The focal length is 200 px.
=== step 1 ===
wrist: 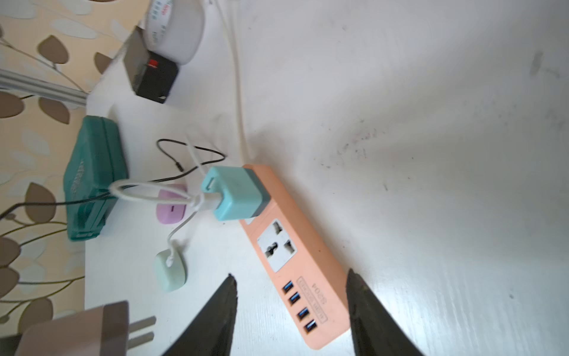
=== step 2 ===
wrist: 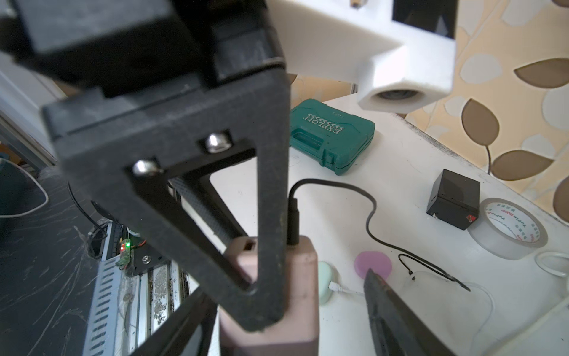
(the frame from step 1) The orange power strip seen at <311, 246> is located 8 cm from the end effector's fingertips.
